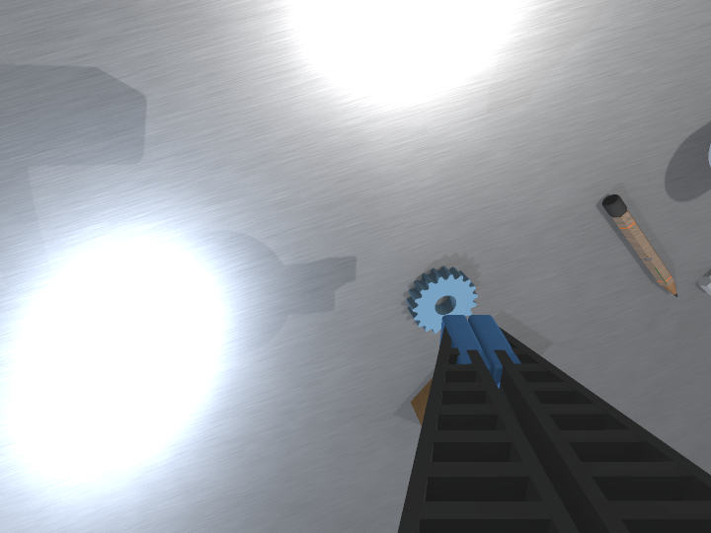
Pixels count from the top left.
is the gear near (436, 289) closer than 40 cm to the camera
Yep

Going by depth from the camera, is pixel (601, 314) the nearer one relative to the pencil near (639, 241)?
Nope

Is pixel (225, 8) farther from the camera than pixel (344, 272)?
Nope

Work out how far pixel (24, 315) is from the camera's viewpoint. Answer in centimetres.
~16.5 cm

what is the distance from camera to pixel (696, 289) minus the distance to pixel (457, 186)
Answer in centimetres.
~7.3 cm

Next, the distance between the pencil near (639, 241) and the gear near (436, 289). Answer in centimetres.
~11.6 cm

What's the z-distance of pixel (168, 213) from the camera? Answer in centimetres.
~15.9 cm

